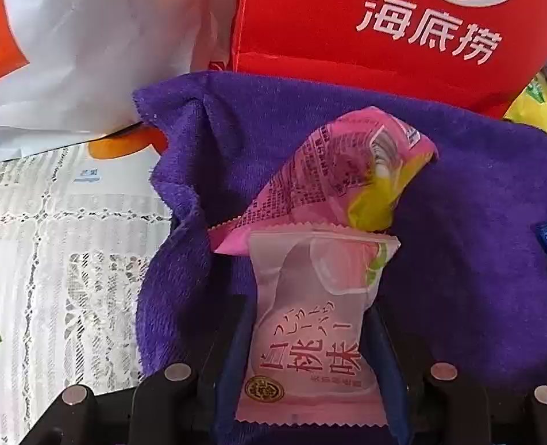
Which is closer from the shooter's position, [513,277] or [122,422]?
[122,422]

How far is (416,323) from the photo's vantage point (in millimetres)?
170

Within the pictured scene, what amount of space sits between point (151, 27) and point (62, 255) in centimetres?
12.6

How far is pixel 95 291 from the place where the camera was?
156 millimetres

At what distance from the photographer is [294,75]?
0.663 ft

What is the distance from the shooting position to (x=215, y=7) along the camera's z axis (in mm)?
246

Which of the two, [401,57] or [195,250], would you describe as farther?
[401,57]

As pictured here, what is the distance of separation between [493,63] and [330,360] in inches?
8.47

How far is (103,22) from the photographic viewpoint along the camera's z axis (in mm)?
129

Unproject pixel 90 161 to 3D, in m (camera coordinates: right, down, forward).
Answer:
(-0.111, -0.036, 0.192)

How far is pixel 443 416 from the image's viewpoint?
6.2cm

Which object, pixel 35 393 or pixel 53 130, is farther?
pixel 53 130

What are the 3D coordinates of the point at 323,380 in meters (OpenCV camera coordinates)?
(0.014, 0.048, 0.098)

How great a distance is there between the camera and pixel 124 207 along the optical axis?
18.1 centimetres

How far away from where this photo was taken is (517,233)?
21.2cm

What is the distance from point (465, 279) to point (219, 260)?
0.469 feet

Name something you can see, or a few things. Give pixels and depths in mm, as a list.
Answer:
- pale pink peach packet (308,333): 104 mm
